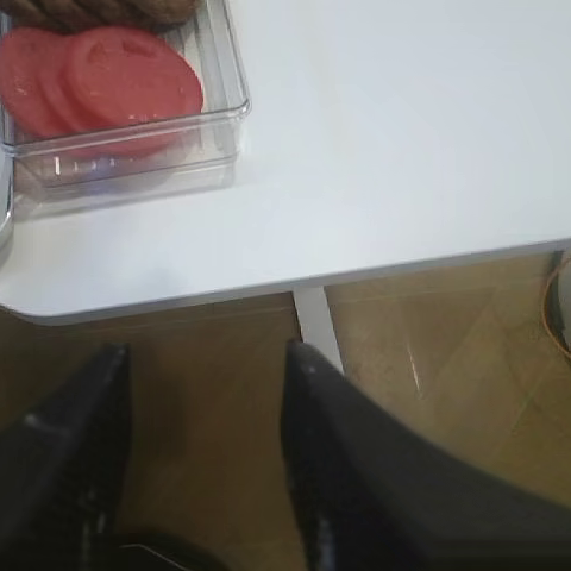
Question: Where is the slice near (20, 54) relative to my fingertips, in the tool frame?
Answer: 101 mm left; 65 mm up; 244 mm forward

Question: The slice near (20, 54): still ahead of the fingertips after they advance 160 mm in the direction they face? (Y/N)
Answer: Y

